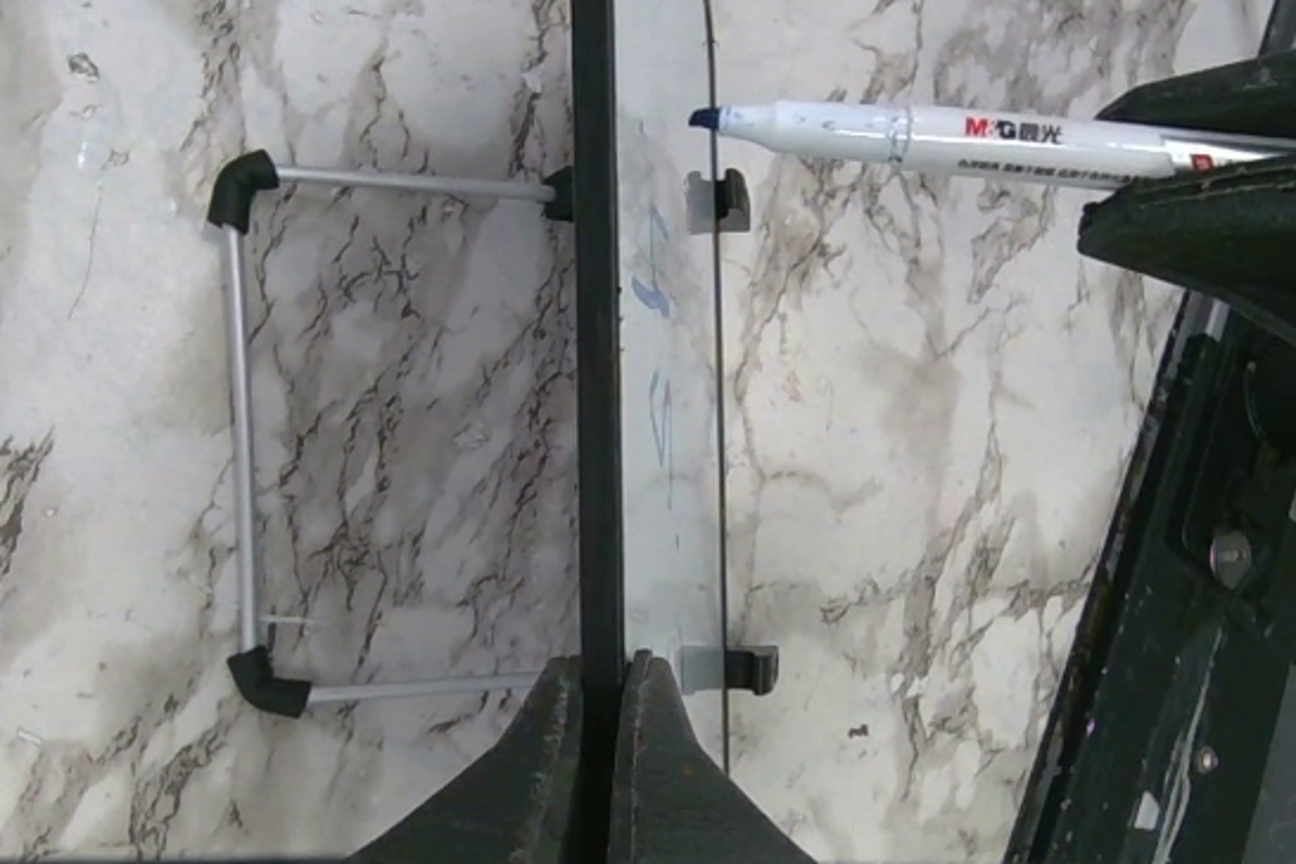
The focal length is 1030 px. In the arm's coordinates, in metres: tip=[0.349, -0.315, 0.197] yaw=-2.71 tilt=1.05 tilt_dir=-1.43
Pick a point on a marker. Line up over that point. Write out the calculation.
Marker: at (948, 141)
Spot straight below the gripper: (368, 671)
Error right in the picture: about 0.047 m
Error up in the picture: about 0.083 m
Picture right, in the arm's axes = (cos(yaw), sin(yaw)) = (cos(-2.71), sin(-2.71)) = (-0.908, -0.418)
Picture up, in the arm's axes = (-sin(yaw), cos(yaw)) = (0.418, -0.908)
Move = error right * picture right + error up * picture up = 0.047 * (-0.908, -0.418) + 0.083 * (0.418, -0.908) = (-0.008, -0.095) m
New position = tip + move = (0.349, -0.315) + (-0.008, -0.095) = (0.341, -0.410) m
Distance to move = sqrt((-0.008)^2 + (-0.095)^2) = 0.095 m
Lined up before the move (within 0.02 m)? 0.095 >= 0.02, so no
